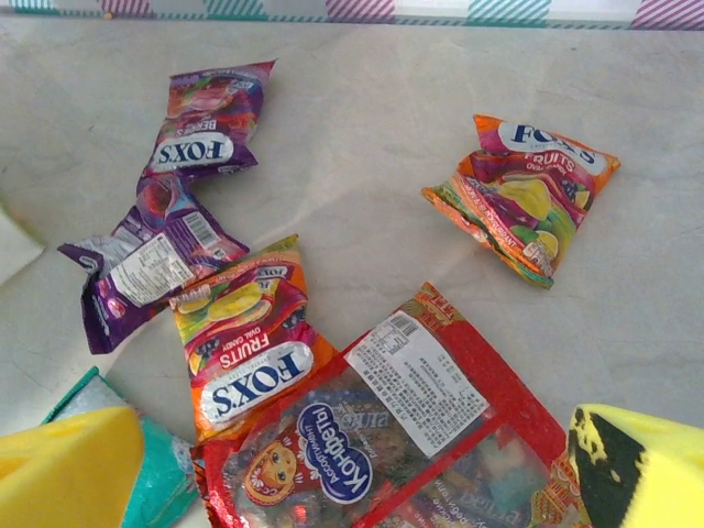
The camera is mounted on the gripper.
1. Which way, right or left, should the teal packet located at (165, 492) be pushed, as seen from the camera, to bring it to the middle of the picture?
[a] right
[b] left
[a]
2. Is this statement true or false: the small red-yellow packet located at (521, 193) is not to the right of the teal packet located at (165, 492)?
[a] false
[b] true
[a]
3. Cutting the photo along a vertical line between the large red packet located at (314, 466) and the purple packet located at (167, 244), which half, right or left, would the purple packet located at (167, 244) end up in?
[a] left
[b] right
[a]
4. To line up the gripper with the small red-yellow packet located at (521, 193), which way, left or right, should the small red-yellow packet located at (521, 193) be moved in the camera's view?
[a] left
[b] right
[a]
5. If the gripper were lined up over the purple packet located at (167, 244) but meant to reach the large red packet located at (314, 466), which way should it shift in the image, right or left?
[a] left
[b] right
[b]
